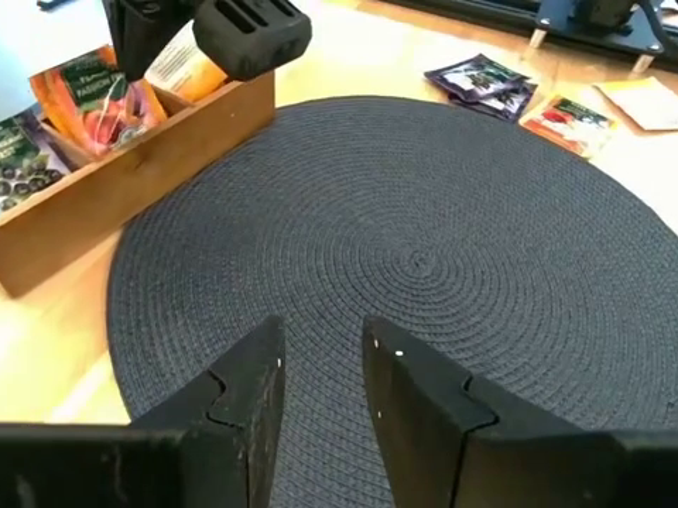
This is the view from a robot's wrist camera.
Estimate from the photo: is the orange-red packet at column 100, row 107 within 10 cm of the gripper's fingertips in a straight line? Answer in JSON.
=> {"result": false}
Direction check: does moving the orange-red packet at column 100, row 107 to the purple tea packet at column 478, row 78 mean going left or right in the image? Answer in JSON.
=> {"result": "right"}
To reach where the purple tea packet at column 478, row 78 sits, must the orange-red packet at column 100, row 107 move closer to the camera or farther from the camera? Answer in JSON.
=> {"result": "farther"}
